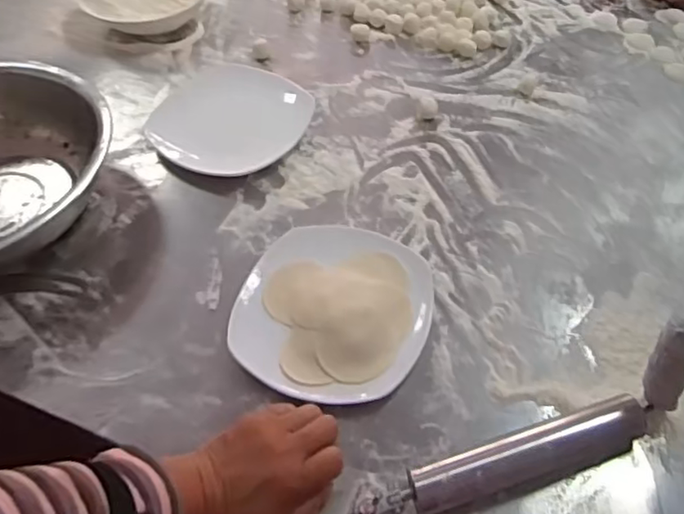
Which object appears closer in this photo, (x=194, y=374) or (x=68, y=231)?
(x=194, y=374)

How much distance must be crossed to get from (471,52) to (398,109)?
16.2 centimetres

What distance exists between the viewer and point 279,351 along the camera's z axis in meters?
0.573

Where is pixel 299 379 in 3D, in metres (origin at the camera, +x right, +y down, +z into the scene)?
(-0.033, 0.106, 0.560)

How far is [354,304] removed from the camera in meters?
0.584

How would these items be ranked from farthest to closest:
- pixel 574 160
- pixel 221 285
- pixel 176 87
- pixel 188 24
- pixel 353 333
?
pixel 188 24 > pixel 176 87 > pixel 574 160 > pixel 221 285 > pixel 353 333

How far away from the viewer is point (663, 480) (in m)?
0.497

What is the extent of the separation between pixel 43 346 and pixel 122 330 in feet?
0.223

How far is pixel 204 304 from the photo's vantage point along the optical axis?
0.625 metres

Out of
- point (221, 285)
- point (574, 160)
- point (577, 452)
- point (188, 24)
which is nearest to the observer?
point (577, 452)

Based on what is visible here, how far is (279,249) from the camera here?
0.629 metres

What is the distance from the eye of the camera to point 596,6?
0.891 m

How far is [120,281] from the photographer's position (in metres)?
0.657

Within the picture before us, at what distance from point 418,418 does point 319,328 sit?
0.394ft

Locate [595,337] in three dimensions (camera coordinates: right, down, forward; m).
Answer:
(0.250, 0.079, 0.571)

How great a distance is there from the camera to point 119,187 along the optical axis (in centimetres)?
72.7

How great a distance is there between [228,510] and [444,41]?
65.0cm

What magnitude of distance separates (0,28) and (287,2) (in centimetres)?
39.7

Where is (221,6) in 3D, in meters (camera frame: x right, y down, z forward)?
(-0.178, -0.383, 0.917)

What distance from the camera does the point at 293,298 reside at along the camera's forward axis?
0.595 m

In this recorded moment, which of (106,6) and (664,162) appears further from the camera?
(106,6)

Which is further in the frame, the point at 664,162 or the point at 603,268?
the point at 664,162

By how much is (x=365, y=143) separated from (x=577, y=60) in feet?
1.156
